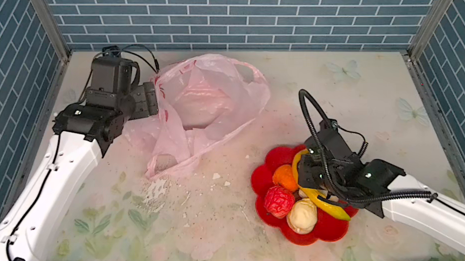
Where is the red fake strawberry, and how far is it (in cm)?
(278, 200), 83.3 cm
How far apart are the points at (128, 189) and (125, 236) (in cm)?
11.3
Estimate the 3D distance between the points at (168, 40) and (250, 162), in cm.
51.4
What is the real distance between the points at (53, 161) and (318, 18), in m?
0.91
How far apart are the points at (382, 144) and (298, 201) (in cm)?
34.1
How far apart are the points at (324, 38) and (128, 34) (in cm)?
65.2
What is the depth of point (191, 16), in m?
1.17
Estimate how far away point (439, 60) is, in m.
1.16
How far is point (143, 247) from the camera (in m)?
0.84
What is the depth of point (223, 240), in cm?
85.4
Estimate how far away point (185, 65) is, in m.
0.91
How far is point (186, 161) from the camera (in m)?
0.86
